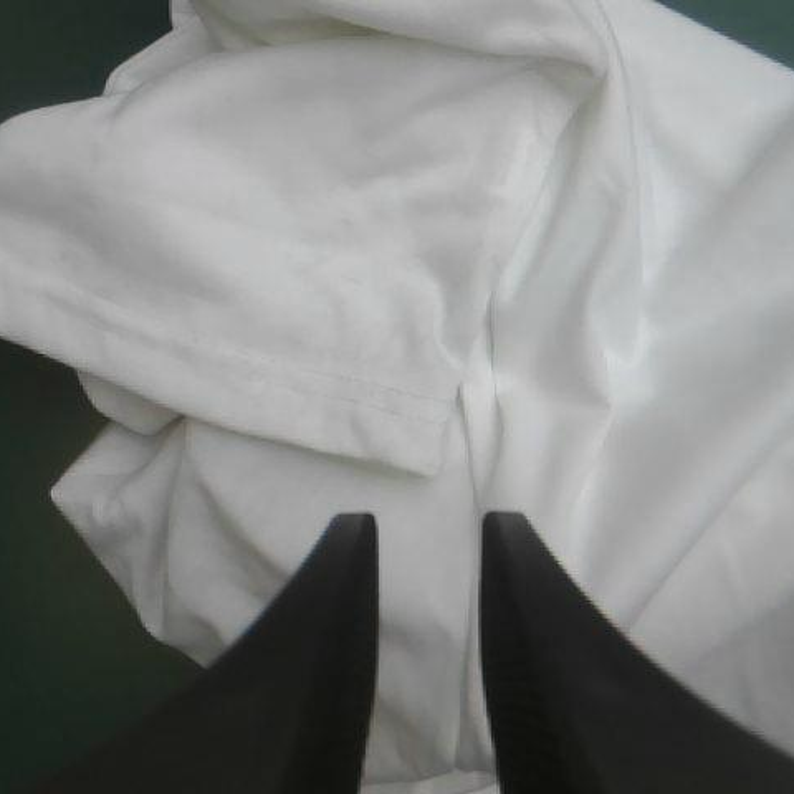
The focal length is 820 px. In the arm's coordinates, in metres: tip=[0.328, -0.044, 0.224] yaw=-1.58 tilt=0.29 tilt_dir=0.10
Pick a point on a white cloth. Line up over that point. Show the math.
White cloth: at (427, 265)
Going straight down, the gripper lands at: (445, 444)
Error right in the picture ≈ -0.004 m
Error up in the picture ≈ 0.050 m
Picture right, in the arm's axes = (cos(yaw), sin(yaw)) = (cos(-1.58), sin(-1.58)) = (-0.009, -1.000)
Picture up, in the arm's axes = (-sin(yaw), cos(yaw)) = (1.000, -0.009)
Move = error right * picture right + error up * picture up = -0.004 * (-0.009, -1.000) + 0.050 * (1.000, -0.009) = (0.050, 0.004) m
Target = tip + move = (0.328, -0.044) + (0.050, 0.004) = (0.378, -0.040) m
Length of the move = sqrt(0.050^2 + 0.004^2) = 0.050 m
Lined up before moving (within 0.02 m)? 0.050 >= 0.02, so no
